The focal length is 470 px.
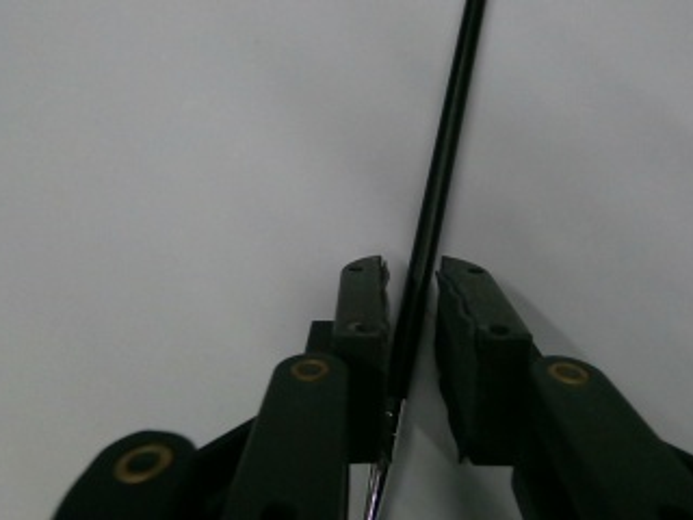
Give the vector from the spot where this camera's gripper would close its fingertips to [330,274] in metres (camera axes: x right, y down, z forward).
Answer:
(-0.017, -0.003, 0.004)

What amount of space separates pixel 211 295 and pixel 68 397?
42mm

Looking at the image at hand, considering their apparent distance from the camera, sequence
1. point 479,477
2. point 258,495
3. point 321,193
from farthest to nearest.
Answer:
point 321,193, point 479,477, point 258,495

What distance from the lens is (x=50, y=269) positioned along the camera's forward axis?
125mm

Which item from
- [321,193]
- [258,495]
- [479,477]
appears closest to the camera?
[258,495]

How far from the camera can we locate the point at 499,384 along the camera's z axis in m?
0.068

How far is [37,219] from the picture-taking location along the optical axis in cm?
12.9

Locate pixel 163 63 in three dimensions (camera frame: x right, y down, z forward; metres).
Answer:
(-0.052, -0.056, 0.136)

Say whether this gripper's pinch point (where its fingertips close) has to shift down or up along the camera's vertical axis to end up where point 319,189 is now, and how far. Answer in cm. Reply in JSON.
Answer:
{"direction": "up", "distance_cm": 2.5}

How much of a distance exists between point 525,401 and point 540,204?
0.204 ft

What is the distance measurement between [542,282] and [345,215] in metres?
0.050

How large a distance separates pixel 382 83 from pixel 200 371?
88mm

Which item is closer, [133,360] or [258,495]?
[258,495]

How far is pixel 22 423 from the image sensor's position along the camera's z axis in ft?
0.381

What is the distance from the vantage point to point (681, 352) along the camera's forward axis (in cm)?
10.2

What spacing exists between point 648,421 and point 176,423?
0.348ft

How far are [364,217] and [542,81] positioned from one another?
0.195 feet

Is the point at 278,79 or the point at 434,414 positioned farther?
the point at 278,79

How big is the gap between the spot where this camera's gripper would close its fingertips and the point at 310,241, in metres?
0.025

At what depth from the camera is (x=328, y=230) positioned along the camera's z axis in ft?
0.389

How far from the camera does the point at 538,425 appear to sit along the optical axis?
61mm

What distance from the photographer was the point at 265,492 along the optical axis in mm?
49

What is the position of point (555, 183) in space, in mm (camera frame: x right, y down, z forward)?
(52, -19, 115)

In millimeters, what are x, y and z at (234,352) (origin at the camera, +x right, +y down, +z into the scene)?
(-27, 22, 114)

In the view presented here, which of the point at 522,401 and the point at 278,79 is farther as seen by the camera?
the point at 278,79

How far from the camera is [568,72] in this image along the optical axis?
0.121m

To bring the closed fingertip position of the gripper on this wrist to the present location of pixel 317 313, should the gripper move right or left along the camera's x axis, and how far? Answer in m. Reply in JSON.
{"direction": "left", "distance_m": 0.020}
